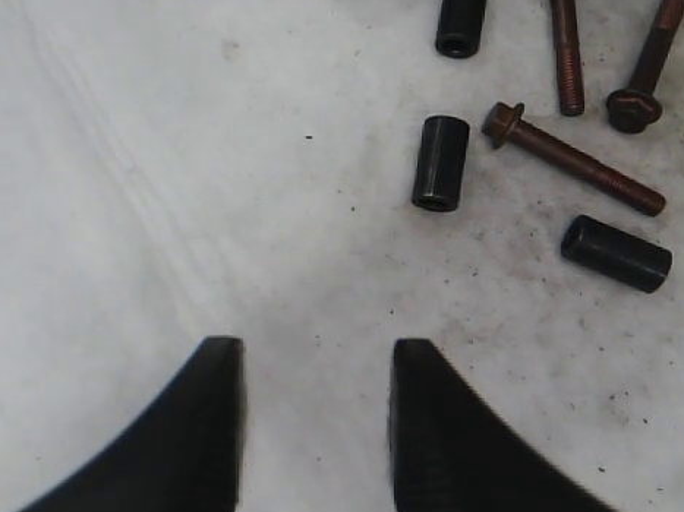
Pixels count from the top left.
i need the depth for point (327,441)
Answer in a sentence.
Answer: Point (327,441) has a depth from the camera of 25.3 cm.
distance from camera to point (164,185)? Answer in a sentence.
Answer: The camera sees point (164,185) at a depth of 26.7 cm.
Find the distance between point (447,223) and the camera. Answer in a sentence.
Answer: In this image, the depth of point (447,223) is roughly 27.4 cm.
From this vantage point, how far off is point (574,338)? Answer in a sentence.
Answer: Along the camera's viewing axis, point (574,338) is 26.9 cm out.
please estimate depth for point (530,180)
Answer in a sentence.
Answer: Measured from the camera, point (530,180) is 28.1 cm away.
Would point (344,508) be more than 50 cm from the camera in this shot?
Answer: No
Point (394,98) to point (574,338), how far? Answer in a sentence.
Answer: The distance of point (394,98) from point (574,338) is about 11.1 cm.
